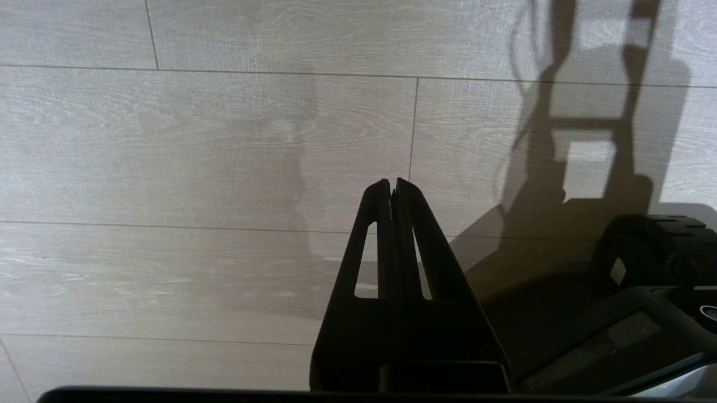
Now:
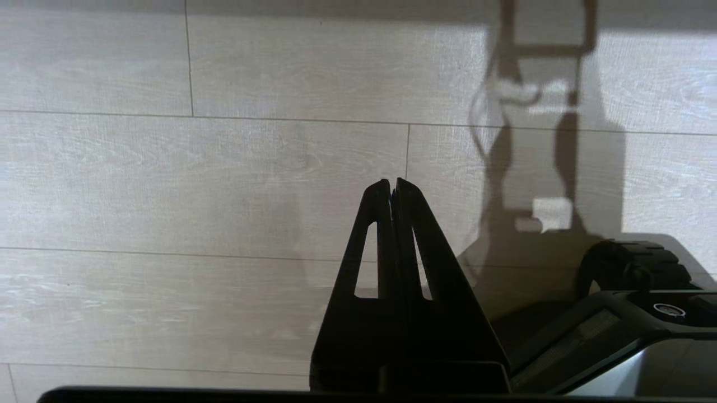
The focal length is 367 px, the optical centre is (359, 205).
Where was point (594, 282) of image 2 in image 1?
[618, 260]
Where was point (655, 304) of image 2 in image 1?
[702, 307]
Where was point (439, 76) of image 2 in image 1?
[457, 17]
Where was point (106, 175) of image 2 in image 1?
[66, 140]
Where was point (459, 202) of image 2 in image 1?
[472, 169]
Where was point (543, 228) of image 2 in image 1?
[566, 197]
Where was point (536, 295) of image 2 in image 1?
[551, 268]
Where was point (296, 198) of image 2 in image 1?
[286, 165]
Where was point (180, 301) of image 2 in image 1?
[167, 275]
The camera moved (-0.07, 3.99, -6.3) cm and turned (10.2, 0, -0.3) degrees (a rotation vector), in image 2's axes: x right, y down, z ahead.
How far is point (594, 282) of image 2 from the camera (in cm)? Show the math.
Same point in image 1: (618, 260)
Lens distortion: small
Corrected for the turn = (618, 260) rotated by (-10.2, 0, 0.3) degrees = (629, 331)
Shift in y = 331 - 282 = 49 px
Pixels from centre = 331 - 205 = 126 px
Depth = (focal length * move down - pixels from centre * move ahead) / shift = (367 * 3.99 - 126 * (-6.3)) / 49 = (1464.33 - (-793.8)) / 49 = 2258.13 / 49 = 46.1 cm
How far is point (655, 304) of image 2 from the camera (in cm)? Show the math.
Same point in image 1: (702, 307)
Lens distortion: small
Corrected for the turn = (702, 307) rotated by (-10.2, 0, 0.3) degrees = (725, 384)
Shift in y = 384 - 304 = 80 px
Pixels from centre = 384 - 205 = 179 px
Depth = (focal length * move down - pixels from centre * move ahead) / shift = (367 * 3.99 - 179 * (-6.3)) / 80 = (1464.33 - (-1127.7)) / 80 = 2592.03 / 80 = 32.4 cm
